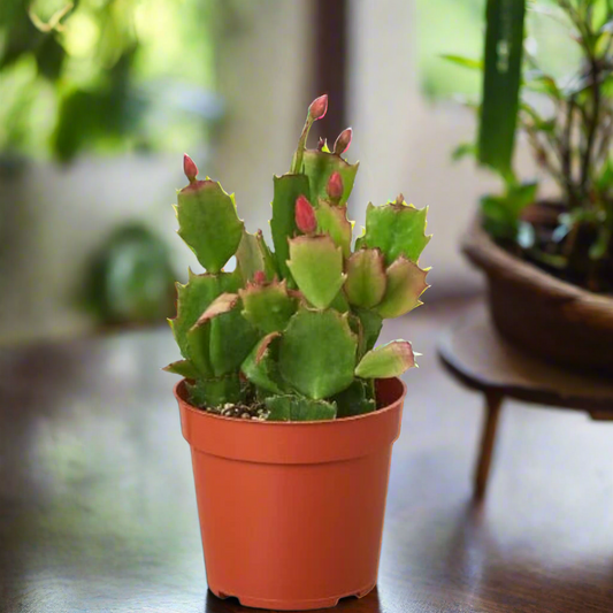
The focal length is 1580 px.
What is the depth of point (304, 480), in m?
0.65
